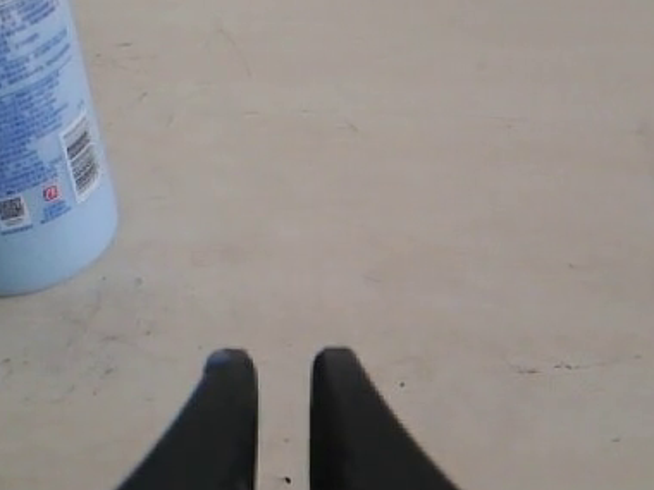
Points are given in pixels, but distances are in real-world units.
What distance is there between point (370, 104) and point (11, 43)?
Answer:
24.1 cm
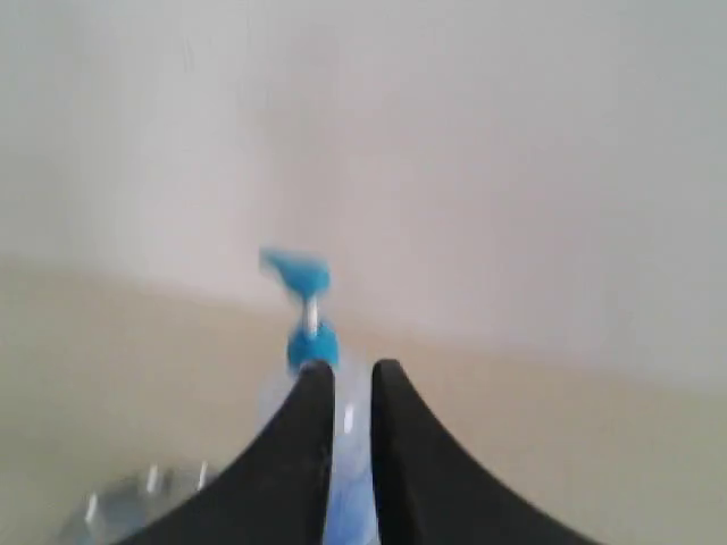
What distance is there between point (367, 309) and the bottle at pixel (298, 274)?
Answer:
38.3 cm
